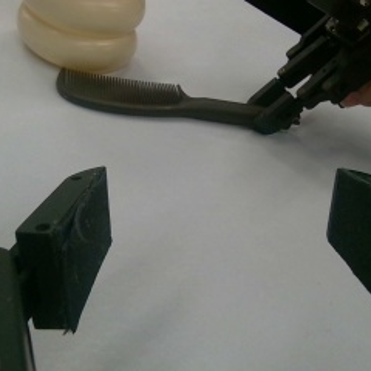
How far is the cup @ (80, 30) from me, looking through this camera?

About 25.9 cm.

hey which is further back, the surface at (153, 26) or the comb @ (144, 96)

The surface at (153, 26).

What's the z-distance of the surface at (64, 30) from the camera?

About 26.1 cm.

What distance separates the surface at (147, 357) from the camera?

About 15.2 cm.

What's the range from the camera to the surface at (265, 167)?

About 28.1 cm.

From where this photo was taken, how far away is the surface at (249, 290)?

About 19.4 cm.

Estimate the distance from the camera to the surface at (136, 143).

About 25.1 cm.

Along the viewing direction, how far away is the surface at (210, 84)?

About 35.2 cm.

